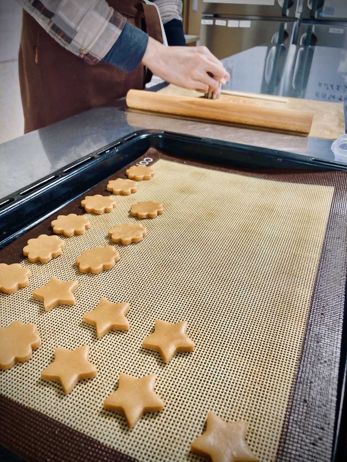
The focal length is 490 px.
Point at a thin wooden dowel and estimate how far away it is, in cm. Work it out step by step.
Position in the image: (255, 96)
Edge pixels: (221, 91), (288, 100)
Span in pixels = √((288 - 221)² + (100 - 91)²) = 68 px
True span ≈ 13.7 cm
Depth = focal length × true span / span in pixels = 490 × 13.7 / 68 = 98.7 cm
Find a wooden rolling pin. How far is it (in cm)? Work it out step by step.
Position in the image: (222, 110)
Edge pixels: (126, 98), (311, 124)
Span in pixels = √((311 - 126)² + (124 - 98)²) = 187 px
True span ≈ 32.8 cm
Depth = focal length × true span / span in pixels = 490 × 32.8 / 187 = 85.9 cm
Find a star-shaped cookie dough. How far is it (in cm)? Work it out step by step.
Position in the image: (134, 398)
Edge pixels: (104, 407), (154, 391)
Span in pixels = √((154 - 104)² + (407 - 391)²) = 52 px
True span ≈ 5.0 cm
Depth = focal length × true span / span in pixels = 490 × 5.0 / 52 = 47.1 cm
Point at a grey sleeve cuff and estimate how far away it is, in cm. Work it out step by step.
Position in the image: (127, 48)
Edge pixels: (116, 67), (140, 29)
Span in pixels = √((140 - 116)² + (67 - 29)²) = 45 px
True span ≈ 7.6 cm
Depth = focal length × true span / span in pixels = 490 × 7.6 / 45 = 82.8 cm
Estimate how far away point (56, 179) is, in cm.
64.9
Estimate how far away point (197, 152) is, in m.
0.767
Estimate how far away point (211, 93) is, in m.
0.907
